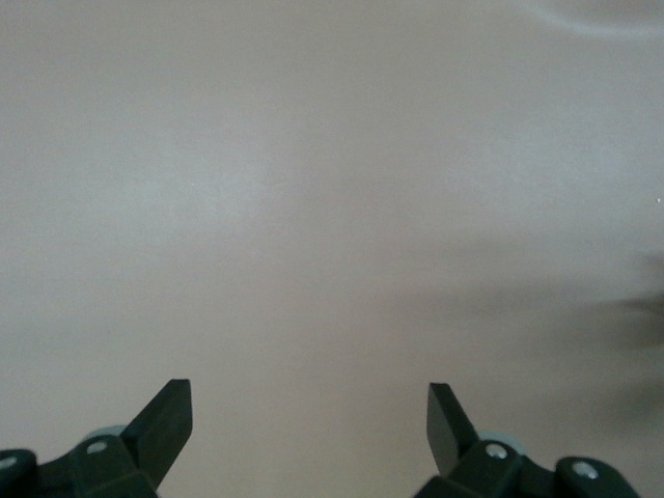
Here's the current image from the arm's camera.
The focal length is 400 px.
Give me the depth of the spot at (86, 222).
62.0 cm.
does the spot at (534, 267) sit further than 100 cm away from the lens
Nope.
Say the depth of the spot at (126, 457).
10.1 cm.
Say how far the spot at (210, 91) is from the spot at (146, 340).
39.9 cm.
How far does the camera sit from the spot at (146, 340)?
63.6 cm.
